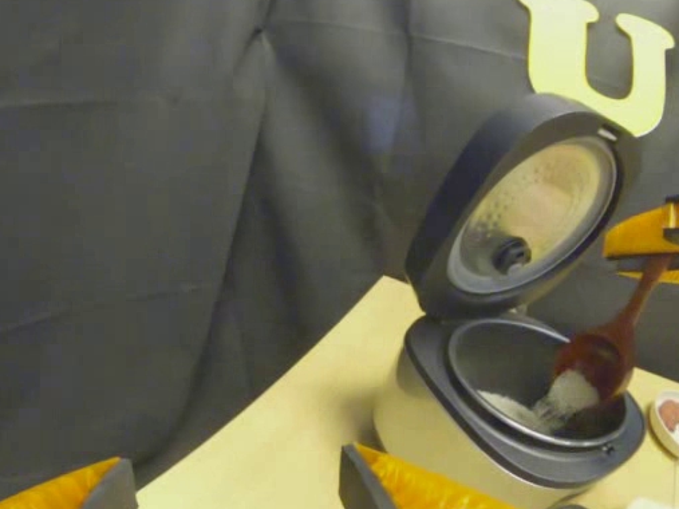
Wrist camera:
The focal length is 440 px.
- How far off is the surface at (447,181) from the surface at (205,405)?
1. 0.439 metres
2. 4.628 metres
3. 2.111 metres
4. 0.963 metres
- 4. 0.963 metres
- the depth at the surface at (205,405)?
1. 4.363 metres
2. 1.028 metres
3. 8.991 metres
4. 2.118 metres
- 2. 1.028 metres
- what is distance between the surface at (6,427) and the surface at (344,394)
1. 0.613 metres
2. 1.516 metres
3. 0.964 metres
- 1. 0.613 metres
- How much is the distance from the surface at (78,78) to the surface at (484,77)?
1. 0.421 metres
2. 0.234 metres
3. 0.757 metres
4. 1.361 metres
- 3. 0.757 metres
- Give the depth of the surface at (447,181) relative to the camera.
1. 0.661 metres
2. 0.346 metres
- 2. 0.346 metres
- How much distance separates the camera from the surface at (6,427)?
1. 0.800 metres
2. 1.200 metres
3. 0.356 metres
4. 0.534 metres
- 4. 0.534 metres
